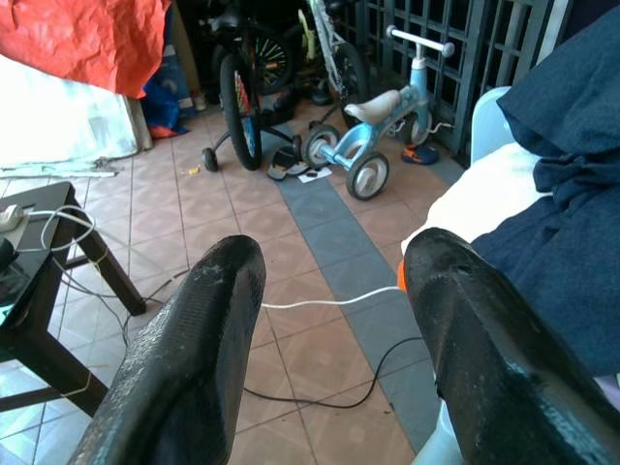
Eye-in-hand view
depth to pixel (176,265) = 1.3 meters.
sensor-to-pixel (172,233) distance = 1.4 meters.
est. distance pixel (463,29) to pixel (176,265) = 1.3 meters.
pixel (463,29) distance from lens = 1.4 meters.
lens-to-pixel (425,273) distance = 0.1 meters.
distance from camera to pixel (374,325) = 1.0 meters.
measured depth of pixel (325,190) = 1.5 meters.
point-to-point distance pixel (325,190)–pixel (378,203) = 0.2 meters.
